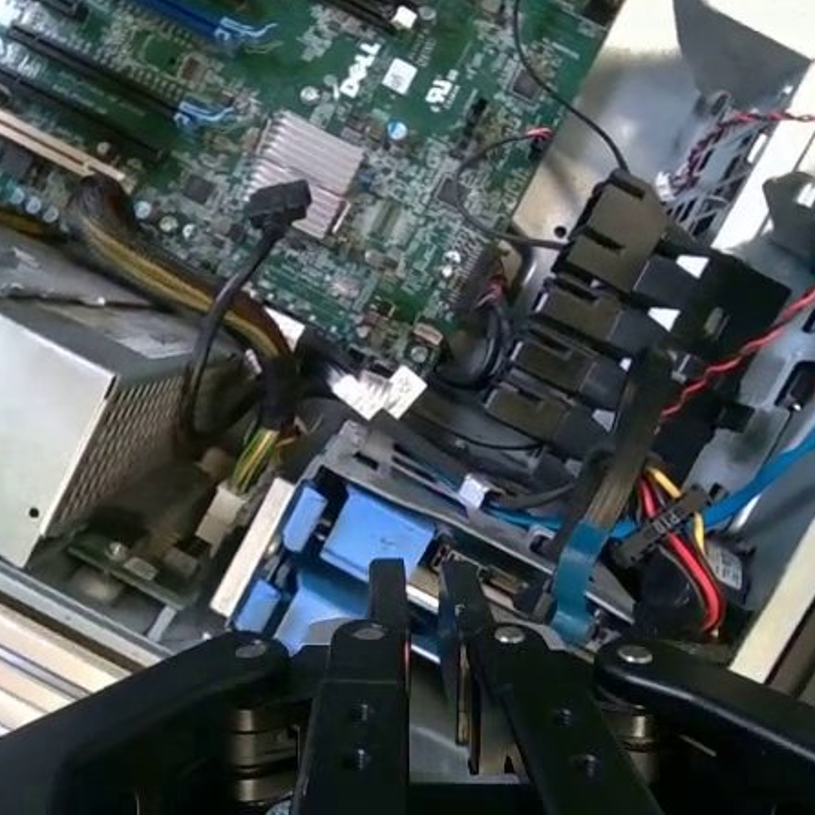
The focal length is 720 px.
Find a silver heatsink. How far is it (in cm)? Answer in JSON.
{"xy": [296, 148], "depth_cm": 32.3}
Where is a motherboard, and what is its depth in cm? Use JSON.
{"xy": [203, 74], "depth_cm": 33.3}
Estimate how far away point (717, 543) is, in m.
0.240
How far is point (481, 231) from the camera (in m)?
0.333
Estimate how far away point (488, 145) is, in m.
0.329
